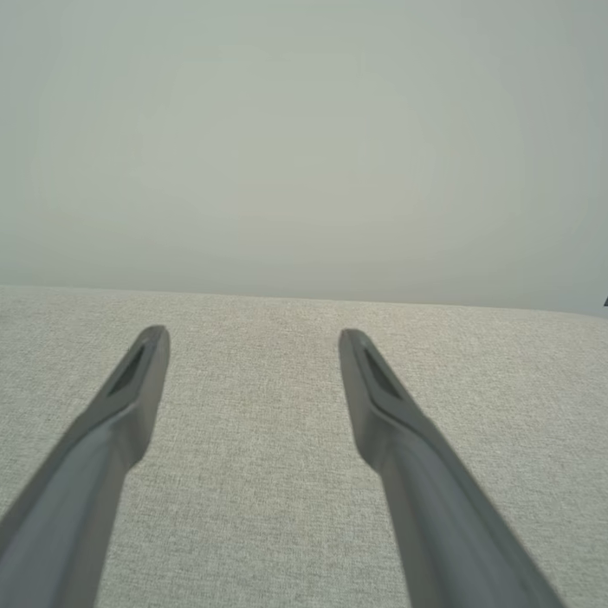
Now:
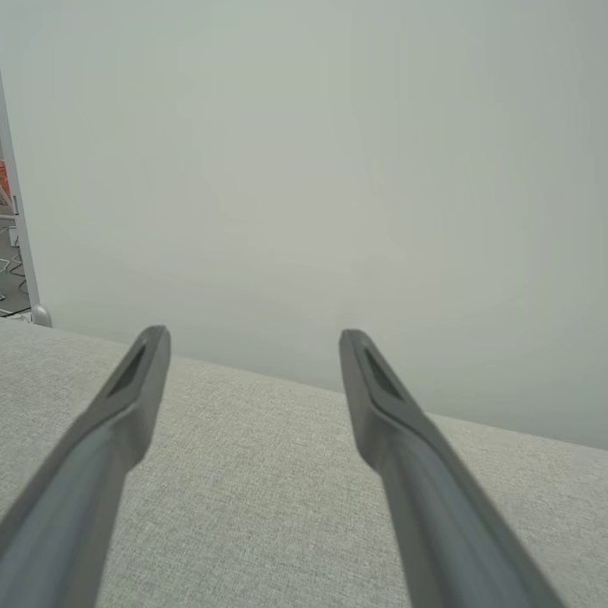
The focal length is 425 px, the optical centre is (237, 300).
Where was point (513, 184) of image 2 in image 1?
[350, 97]
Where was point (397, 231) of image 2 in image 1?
[266, 150]
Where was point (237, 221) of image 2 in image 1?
[125, 158]
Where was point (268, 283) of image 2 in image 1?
[164, 213]
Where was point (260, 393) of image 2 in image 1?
[161, 302]
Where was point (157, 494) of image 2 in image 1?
[79, 381]
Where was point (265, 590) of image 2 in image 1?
[165, 421]
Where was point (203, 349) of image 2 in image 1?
[118, 283]
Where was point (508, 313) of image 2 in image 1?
[363, 208]
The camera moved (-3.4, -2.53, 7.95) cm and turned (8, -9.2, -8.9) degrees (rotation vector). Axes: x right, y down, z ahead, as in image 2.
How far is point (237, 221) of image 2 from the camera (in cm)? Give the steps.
Match in image 1: (125, 158)
Lens distortion: small
Corrected for the turn = (125, 158) rotated by (-8, 9.2, 8.9) degrees = (215, 215)
Disparity in x = 215 - 237 = -22 px
Pixels from centre = 215 - 237 = -22 px
Depth = (focal length × move right - pixels from centre × move ahead) / disparity = (425 × (-3.4) - (-22) × 7.95) / (-22) = (-1445 - (-174.9)) / (-22) = -1270.1 / (-22) = 57.7 cm
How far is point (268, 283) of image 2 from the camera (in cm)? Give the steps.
Match in image 1: (164, 213)
Lens distortion: small
Corrected for the turn = (164, 213) rotated by (-8, 9.2, 8.9) degrees = (243, 269)
Disparity in x = 243 - 268 = -25 px
Pixels from centre = 243 - 237 = 6 px
Depth = (focal length × move right - pixels from centre × move ahead) / disparity = (425 × (-3.4) - 6 × 7.95) / (-25) = (-1445 - 47.7) / (-25) = -1492.7 / (-25) = 59.7 cm
